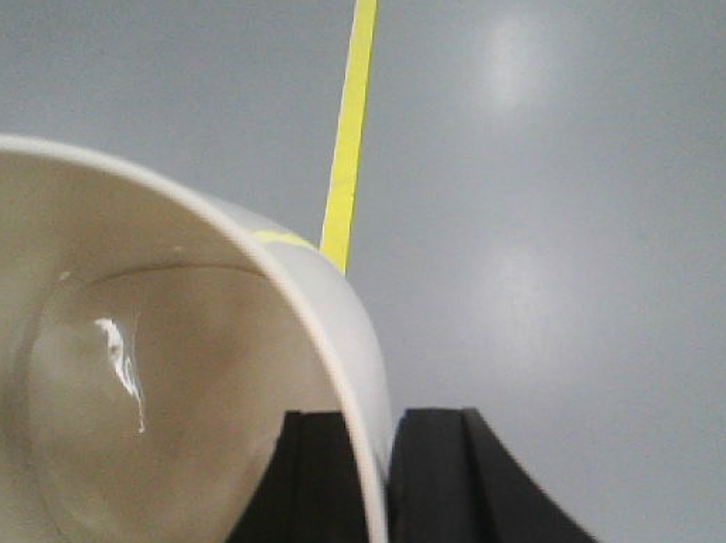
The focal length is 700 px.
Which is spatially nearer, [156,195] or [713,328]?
[156,195]

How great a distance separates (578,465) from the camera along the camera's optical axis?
1.149m

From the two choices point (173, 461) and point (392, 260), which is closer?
point (173, 461)

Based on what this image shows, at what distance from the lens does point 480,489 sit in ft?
0.301

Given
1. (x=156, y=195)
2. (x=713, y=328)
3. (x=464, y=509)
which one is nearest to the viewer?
(x=464, y=509)

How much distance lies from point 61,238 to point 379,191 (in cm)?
128.5

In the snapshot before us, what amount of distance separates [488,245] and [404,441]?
1276mm

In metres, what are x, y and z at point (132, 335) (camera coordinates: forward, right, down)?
(0.202, -0.065, 0.018)

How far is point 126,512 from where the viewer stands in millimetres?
200

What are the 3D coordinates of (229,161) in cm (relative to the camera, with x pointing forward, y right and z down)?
(154.1, -29.0, -24.0)

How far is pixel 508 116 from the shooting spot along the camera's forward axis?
1.527 m

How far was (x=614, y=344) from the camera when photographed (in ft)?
4.082

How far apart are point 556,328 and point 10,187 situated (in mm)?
1199

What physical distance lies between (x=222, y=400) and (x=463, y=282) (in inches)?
44.62

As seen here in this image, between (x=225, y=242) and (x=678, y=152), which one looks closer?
(x=225, y=242)

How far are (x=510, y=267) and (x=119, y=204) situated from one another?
1221 mm

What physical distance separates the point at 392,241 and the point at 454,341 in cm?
24.5

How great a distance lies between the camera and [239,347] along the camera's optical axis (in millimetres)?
207

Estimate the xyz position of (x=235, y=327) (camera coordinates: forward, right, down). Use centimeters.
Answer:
(20.6, -3.7, 1.6)

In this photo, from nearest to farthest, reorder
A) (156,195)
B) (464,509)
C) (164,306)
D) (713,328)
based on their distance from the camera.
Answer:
1. (464,509)
2. (156,195)
3. (164,306)
4. (713,328)

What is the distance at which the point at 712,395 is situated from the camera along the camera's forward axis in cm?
120.1

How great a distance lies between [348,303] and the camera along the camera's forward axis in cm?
15.9

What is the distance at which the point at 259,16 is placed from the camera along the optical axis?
1785 mm
